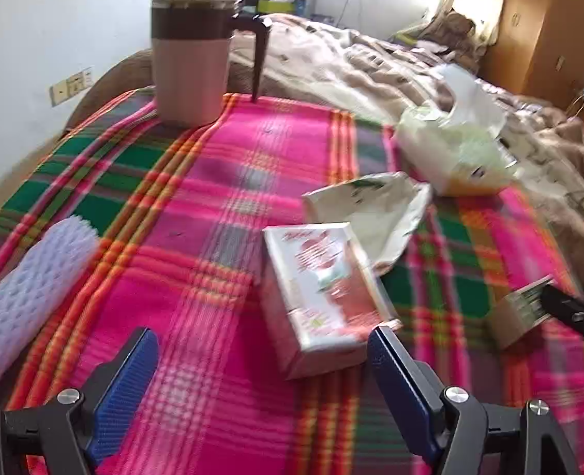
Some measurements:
- how far pixel <94, 54> from pixel <317, 279>
Give it in cm.
- Around 145.2 cm, point to point.
- Depth estimate for pixel <504, 215>, please. Give it in cm.
- The camera is 30.0 cm from pixel <504, 215>.
- Which is further off, pixel <317, 279> or pixel <99, 28>?
- Pixel <99, 28> is deeper.
